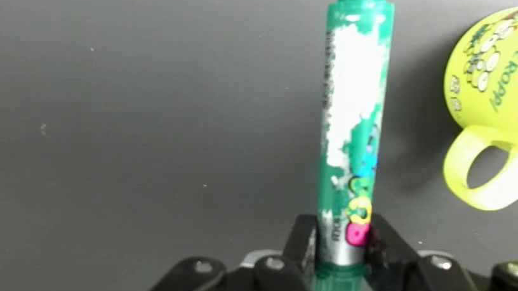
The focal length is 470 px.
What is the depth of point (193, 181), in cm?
32.0
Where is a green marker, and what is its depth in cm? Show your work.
Location: (357, 99)
Edges: (321, 159), (376, 163)
Span in pixels = sqrt((376 - 321)^2 + (163 - 159)^2) = 55 px
True span ≈ 1.7 cm
Depth = focal length * true span / span in pixels = 470 * 1.7 / 55 = 14.5 cm
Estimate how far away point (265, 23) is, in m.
0.29
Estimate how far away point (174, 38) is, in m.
0.29
